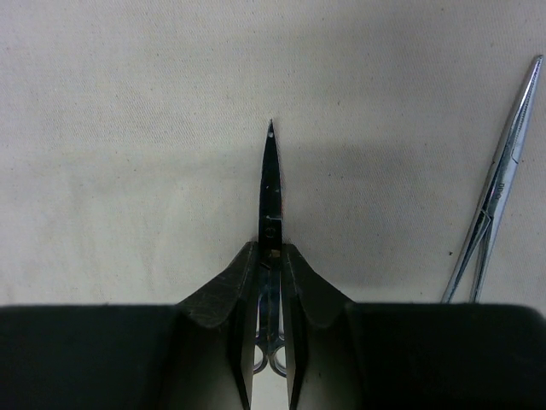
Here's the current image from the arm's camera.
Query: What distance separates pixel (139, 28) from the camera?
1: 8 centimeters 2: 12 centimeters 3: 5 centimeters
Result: 2
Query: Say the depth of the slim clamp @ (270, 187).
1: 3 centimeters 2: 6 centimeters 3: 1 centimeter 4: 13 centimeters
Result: 4
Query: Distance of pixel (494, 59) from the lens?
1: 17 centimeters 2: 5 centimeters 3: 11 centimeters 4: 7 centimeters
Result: 3
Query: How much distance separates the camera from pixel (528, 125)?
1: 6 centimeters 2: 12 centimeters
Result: 2
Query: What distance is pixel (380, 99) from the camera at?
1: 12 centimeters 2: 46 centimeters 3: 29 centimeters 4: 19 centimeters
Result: 1
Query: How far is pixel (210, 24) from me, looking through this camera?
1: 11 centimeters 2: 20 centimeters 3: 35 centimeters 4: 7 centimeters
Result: 1
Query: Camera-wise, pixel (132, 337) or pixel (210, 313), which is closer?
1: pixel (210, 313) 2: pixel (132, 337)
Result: 2
